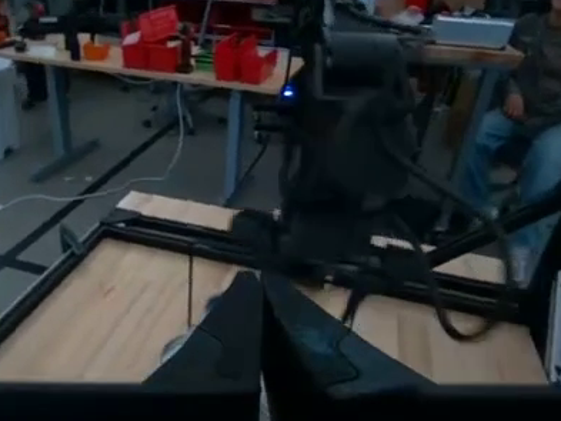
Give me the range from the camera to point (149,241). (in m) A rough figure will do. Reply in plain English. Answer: The depth of point (149,241) is 0.85 meters.
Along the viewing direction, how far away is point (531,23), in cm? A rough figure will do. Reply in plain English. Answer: The depth of point (531,23) is 236 centimeters.
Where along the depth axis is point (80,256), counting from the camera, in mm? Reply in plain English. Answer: Point (80,256) has a depth from the camera of 779 millimeters.
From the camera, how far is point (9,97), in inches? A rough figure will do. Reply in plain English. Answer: From where the picture was taken, point (9,97) is about 120 inches away.
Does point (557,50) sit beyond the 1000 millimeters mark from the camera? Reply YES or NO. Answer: YES
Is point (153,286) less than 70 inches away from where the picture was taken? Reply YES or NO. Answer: YES
